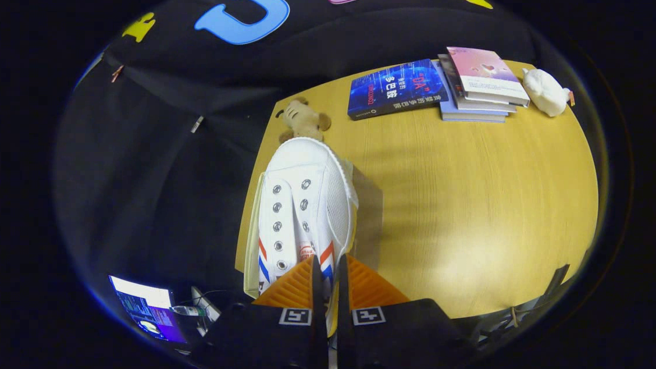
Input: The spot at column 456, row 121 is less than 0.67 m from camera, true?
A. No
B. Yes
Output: B
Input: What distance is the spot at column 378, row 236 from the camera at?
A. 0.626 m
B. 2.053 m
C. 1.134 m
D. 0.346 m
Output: D
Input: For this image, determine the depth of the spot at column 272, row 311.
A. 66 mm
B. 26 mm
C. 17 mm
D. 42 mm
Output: A
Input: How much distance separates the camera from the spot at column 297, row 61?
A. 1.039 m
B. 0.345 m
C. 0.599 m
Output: C
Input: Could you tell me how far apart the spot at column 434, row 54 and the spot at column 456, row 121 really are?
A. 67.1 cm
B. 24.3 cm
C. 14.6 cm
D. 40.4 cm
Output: D
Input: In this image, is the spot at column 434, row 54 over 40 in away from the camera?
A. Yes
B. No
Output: B
